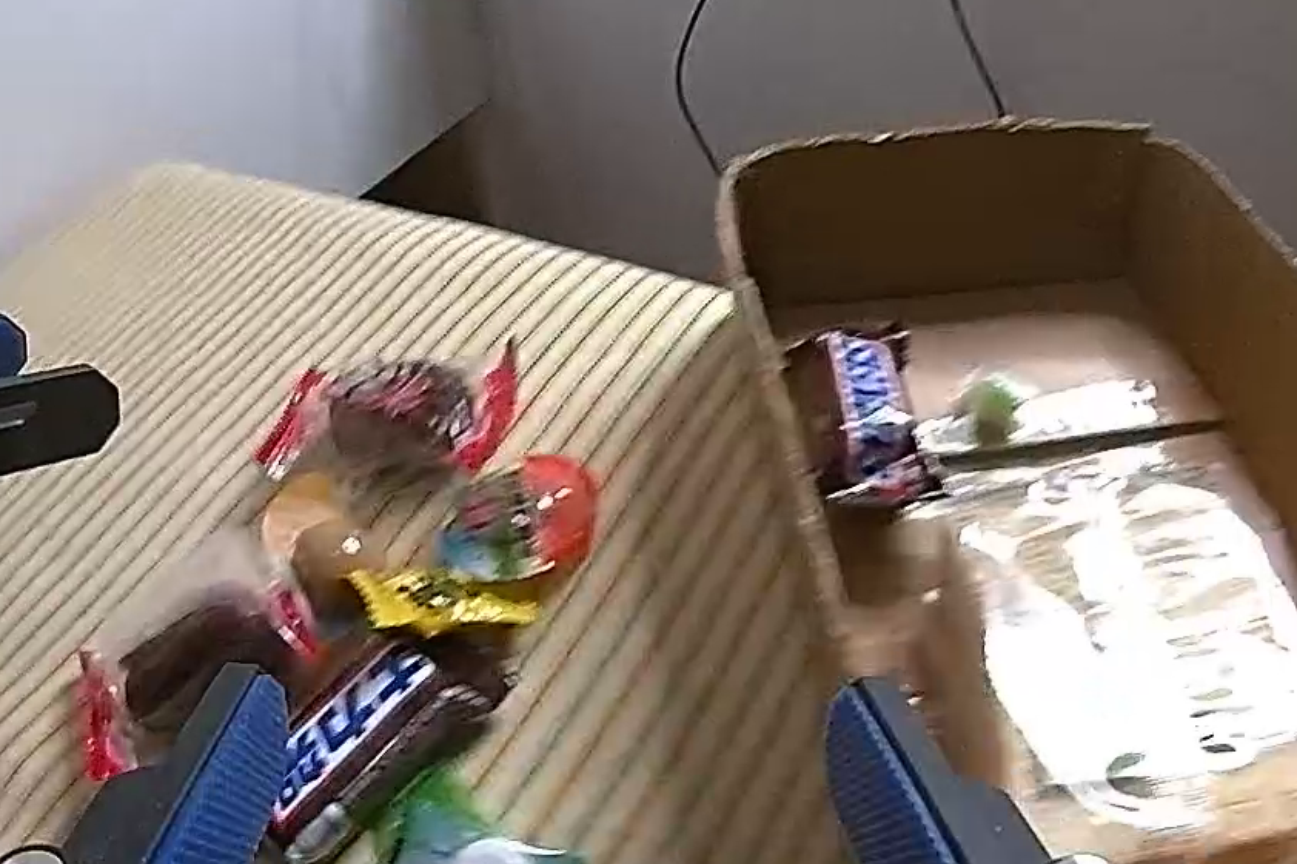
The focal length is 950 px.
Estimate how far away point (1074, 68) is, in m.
0.460
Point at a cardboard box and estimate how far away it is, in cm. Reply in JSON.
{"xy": [1043, 250], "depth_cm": 30.1}
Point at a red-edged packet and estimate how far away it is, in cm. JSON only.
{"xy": [418, 418], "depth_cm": 26.8}
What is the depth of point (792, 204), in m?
0.292
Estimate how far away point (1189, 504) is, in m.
0.188
